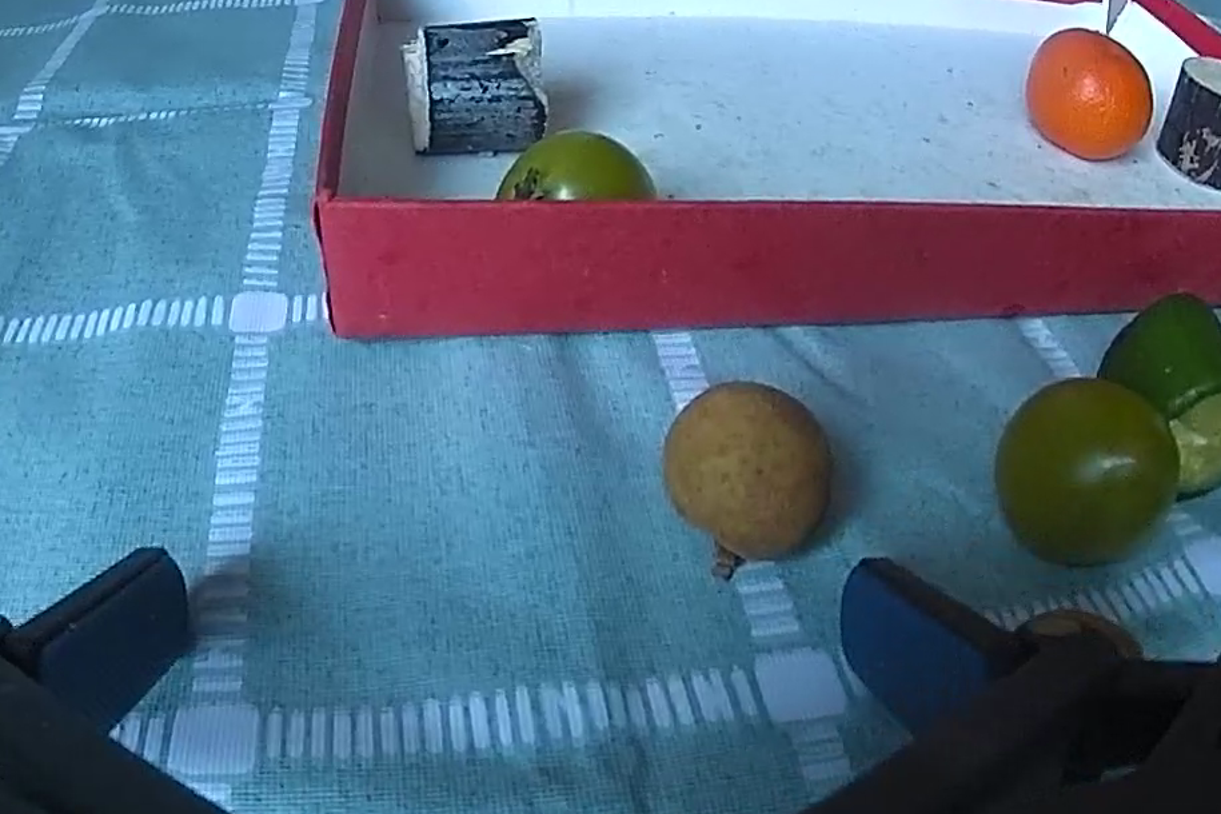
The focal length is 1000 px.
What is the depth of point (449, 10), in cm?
34.1
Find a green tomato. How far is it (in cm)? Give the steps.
Position in the image: (570, 164)
Edges: (511, 165), (641, 165)
Apparent size = 641 - 511 = 130 px
Real size ~ 2.7 cm
Distance = focal length * real size / apparent size = 1000 * 2.7 / 130 = 20.8 cm
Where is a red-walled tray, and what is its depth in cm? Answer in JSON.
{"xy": [822, 104], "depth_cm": 29.6}
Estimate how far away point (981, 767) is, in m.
0.069
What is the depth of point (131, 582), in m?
0.123
